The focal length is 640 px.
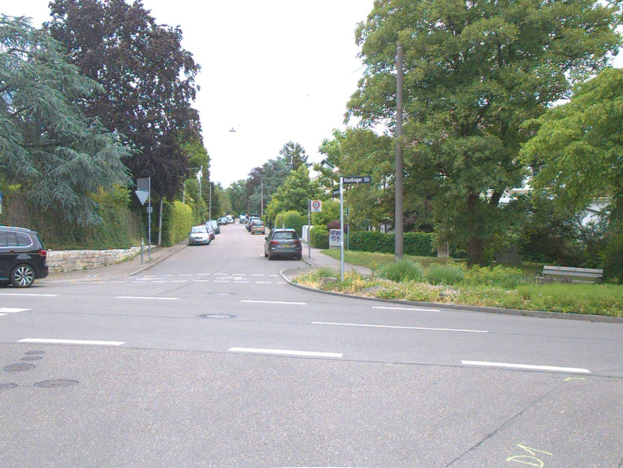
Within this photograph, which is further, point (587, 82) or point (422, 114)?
point (422, 114)

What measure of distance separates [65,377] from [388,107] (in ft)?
87.0

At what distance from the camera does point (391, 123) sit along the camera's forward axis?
3064 cm

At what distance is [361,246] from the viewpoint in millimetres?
43397

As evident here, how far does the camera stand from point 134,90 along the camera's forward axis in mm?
47140

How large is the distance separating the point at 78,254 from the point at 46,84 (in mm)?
6838

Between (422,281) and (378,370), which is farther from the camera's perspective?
(422,281)

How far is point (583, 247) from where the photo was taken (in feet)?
112

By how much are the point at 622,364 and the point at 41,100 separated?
2267 cm

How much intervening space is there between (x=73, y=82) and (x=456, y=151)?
1788cm

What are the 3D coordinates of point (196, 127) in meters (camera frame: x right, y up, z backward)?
(-7.95, 7.04, -44.29)

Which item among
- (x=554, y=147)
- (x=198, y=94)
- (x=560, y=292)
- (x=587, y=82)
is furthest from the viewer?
(x=198, y=94)

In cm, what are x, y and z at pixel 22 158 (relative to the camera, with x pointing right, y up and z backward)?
(-1110, 275, -2436)

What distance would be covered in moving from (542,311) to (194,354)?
29.4ft

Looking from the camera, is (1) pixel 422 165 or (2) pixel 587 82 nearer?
(2) pixel 587 82

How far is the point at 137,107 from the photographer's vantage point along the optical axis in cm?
4201

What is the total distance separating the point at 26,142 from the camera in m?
26.6

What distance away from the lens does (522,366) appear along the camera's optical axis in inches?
303

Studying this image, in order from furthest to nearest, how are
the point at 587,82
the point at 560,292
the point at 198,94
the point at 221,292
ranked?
the point at 198,94 > the point at 587,82 > the point at 221,292 > the point at 560,292

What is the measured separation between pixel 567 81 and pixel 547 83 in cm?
119

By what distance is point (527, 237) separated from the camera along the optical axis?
112ft

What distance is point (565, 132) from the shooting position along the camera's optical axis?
17689 millimetres

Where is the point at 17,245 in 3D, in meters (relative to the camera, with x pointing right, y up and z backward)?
(-8.19, -0.30, -17.68)
